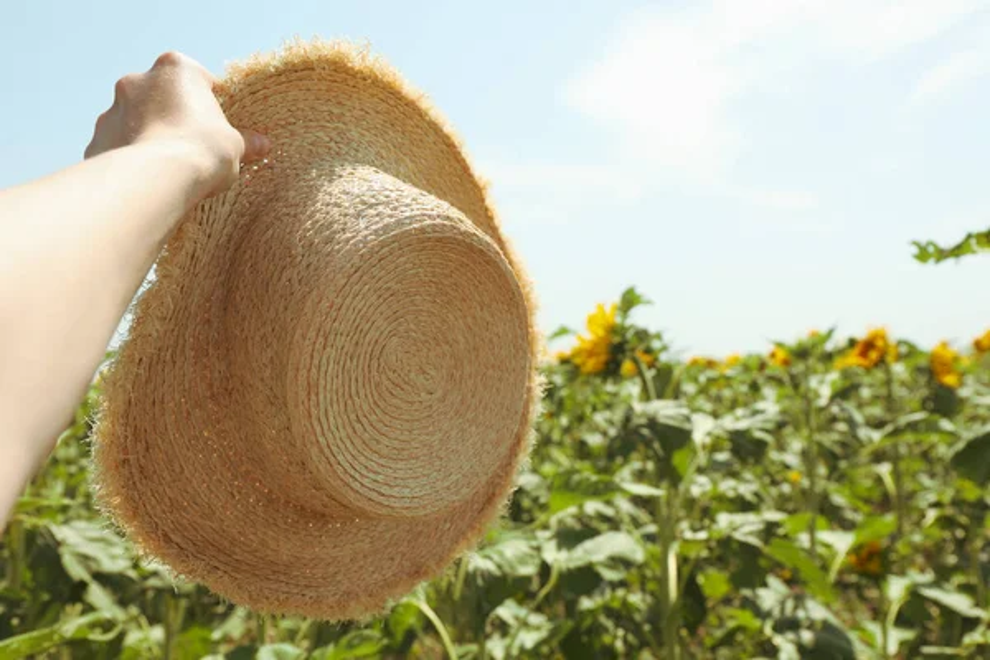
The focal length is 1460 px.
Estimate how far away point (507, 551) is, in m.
1.356
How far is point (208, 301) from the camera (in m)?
0.922
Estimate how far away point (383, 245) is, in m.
0.909
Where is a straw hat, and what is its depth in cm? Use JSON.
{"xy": [322, 355], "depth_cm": 90.6}
